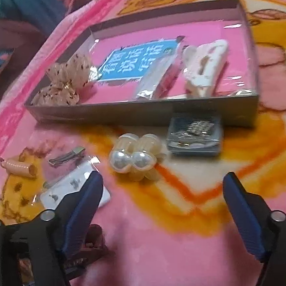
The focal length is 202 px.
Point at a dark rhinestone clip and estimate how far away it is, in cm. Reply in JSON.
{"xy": [194, 133], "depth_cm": 16.0}
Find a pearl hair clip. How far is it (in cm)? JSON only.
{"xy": [132, 161], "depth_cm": 15.7}
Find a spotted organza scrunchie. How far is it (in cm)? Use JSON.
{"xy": [66, 82], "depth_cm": 24.6}
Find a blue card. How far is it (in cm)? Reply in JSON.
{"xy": [135, 61], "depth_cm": 27.9}
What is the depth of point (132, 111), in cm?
18.7
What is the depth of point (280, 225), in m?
0.065
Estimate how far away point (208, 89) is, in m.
0.184
